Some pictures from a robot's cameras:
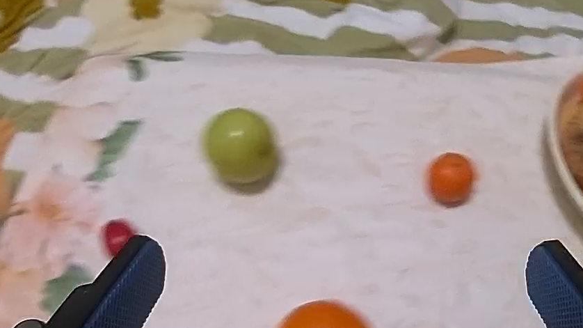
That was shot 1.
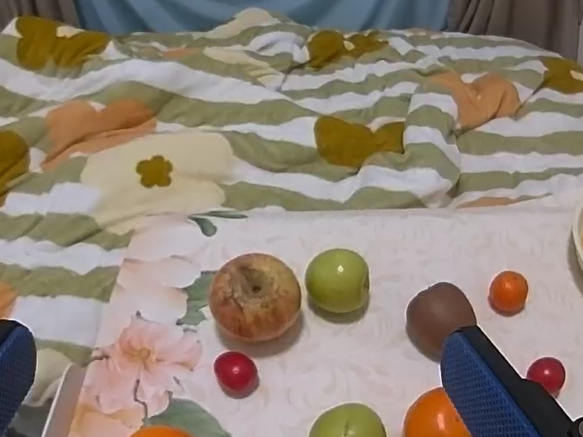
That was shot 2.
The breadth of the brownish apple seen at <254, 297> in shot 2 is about seven centimetres.
